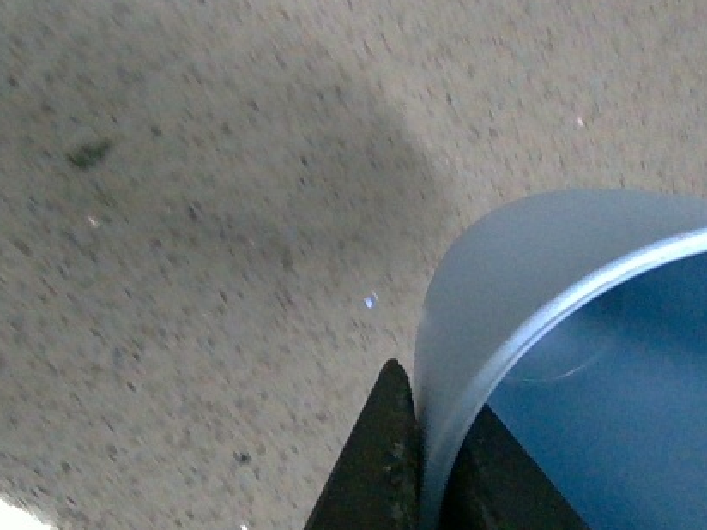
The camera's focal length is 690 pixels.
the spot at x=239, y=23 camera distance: 8.6 in.
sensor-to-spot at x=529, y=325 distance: 2.9 in.
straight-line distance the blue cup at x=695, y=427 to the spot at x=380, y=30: 6.8 in.
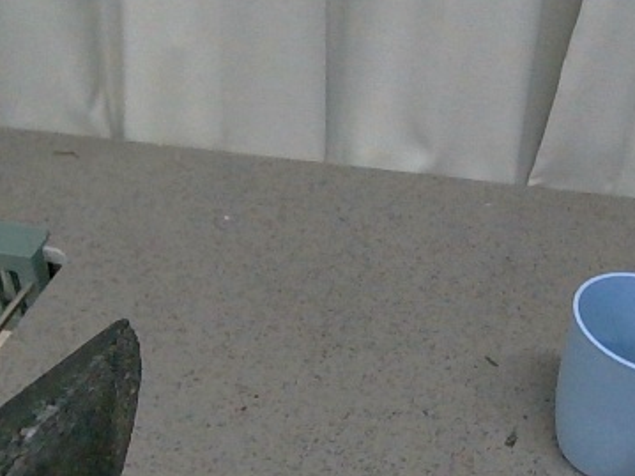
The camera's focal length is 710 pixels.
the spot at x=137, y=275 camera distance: 21.6 in.
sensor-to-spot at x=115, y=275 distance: 21.7 in.
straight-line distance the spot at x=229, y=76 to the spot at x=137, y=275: 8.8 in.
